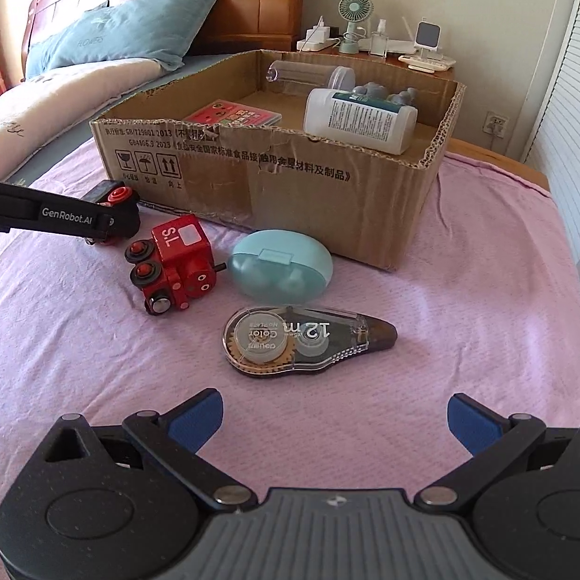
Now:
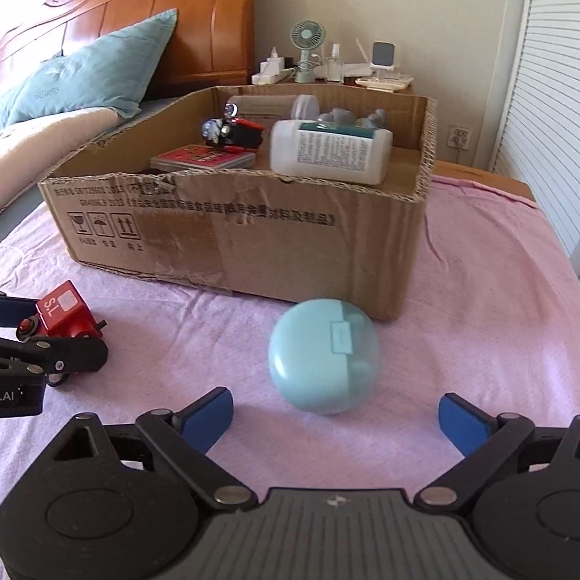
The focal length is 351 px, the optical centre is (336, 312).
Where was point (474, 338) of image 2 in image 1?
[464, 296]
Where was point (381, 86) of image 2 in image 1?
[422, 65]
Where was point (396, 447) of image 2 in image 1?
[378, 374]
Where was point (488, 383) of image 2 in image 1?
[469, 336]
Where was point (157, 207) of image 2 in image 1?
[200, 151]
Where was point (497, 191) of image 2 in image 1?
[513, 176]
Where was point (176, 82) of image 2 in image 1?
[220, 40]
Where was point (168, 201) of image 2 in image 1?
[211, 147]
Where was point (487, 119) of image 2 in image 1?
[525, 112]
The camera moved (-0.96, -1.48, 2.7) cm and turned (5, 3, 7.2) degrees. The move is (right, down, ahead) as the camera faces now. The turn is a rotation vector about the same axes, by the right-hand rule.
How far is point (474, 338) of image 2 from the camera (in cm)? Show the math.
In image 1: (464, 296)
Lens distortion: too large to triangulate
Estimated depth ≈ 18.5 cm
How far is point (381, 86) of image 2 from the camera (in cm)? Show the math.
In image 1: (422, 65)
Lens distortion: too large to triangulate
Estimated depth ≈ 81.5 cm
